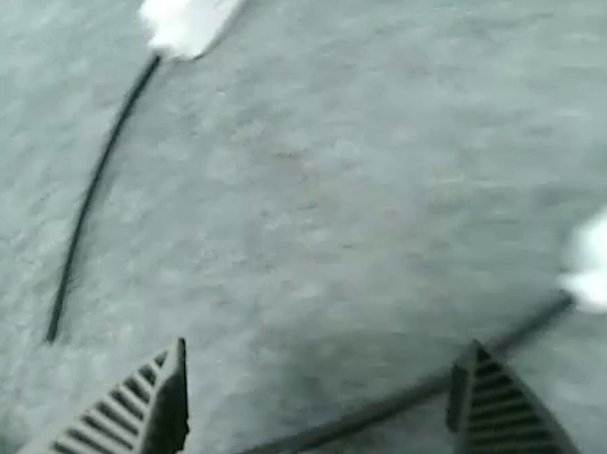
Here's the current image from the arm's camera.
Work out how far the spot at pixel (142, 51) is from the camera's viewpoint. Use a full sentence.
Answer:
In this image, the depth of the spot at pixel (142, 51) is roughly 28.9 cm.
Estimate depth: the spot at pixel (269, 227). Use a full sentence.
Answer:
The scene depth at the spot at pixel (269, 227) is 22.5 cm.
Estimate the distance from the camera to the spot at pixel (353, 307). Use a full sentence.
Answer:
Seen from the camera, the spot at pixel (353, 307) lies at a depth of 20.3 cm.
